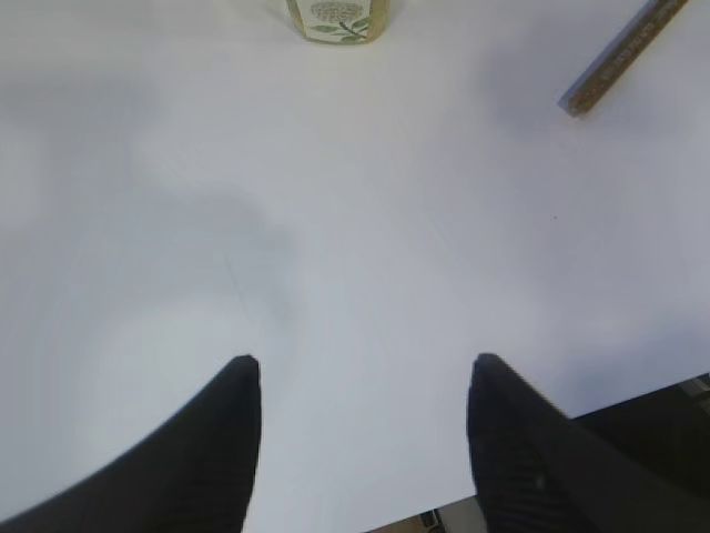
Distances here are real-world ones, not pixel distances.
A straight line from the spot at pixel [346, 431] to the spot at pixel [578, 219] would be 196 mm long.
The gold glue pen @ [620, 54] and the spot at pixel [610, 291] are 145 mm apart.
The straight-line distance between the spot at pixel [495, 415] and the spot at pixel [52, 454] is 335 mm.
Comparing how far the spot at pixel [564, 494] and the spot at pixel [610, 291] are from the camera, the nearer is the spot at pixel [564, 494].
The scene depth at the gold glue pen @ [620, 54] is 336 mm.
